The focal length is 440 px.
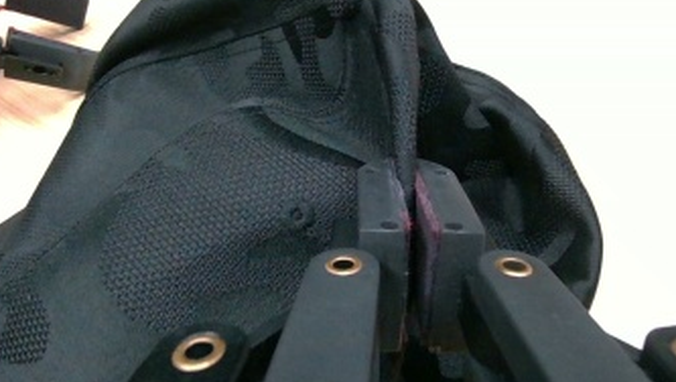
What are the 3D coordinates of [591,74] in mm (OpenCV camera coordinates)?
(130, -60, 216)

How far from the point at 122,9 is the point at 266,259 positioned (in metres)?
0.275

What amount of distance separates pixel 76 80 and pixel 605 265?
273 millimetres

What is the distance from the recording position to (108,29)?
11.55 inches

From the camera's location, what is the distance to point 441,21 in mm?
255

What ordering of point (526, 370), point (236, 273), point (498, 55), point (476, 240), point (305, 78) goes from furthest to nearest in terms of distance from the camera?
point (498, 55) → point (305, 78) → point (236, 273) → point (476, 240) → point (526, 370)

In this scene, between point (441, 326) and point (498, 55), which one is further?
point (498, 55)

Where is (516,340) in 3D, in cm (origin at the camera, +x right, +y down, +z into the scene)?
(2.4, 2.0, 5.7)

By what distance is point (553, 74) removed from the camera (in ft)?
0.717

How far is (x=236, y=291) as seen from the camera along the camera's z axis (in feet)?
0.333

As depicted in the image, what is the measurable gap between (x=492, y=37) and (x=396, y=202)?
19.2 cm

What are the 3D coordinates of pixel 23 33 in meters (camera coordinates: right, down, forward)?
(-0.156, -0.079, 0.227)

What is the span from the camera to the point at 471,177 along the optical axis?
13.7cm

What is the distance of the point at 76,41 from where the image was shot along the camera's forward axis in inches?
11.42

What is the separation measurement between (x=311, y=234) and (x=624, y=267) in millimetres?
126

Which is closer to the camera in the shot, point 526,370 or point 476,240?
point 526,370

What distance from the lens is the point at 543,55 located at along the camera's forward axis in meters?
0.227

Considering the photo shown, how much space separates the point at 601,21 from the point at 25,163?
1.040ft

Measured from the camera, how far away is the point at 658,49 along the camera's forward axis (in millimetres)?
220

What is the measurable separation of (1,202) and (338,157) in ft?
0.607

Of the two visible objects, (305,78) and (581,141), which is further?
(581,141)

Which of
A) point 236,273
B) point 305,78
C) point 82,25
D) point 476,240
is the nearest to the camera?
point 476,240

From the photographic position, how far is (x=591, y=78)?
21.4 cm
